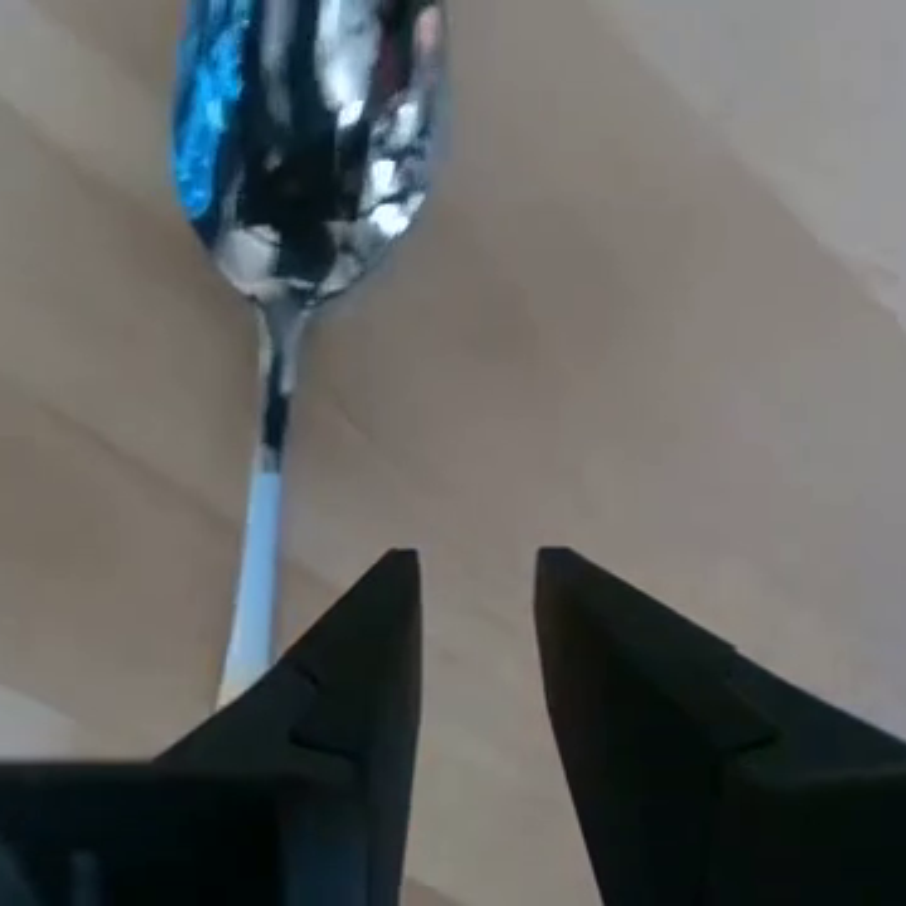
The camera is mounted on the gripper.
sideways move to the thin handle @ column 265, row 492:
3 cm left
the thin handle @ column 265, row 492 depth along approach from the jaw tips:
3 cm
Image vertical correction to aim the jaws at the spoon @ column 310, row 74:
Up
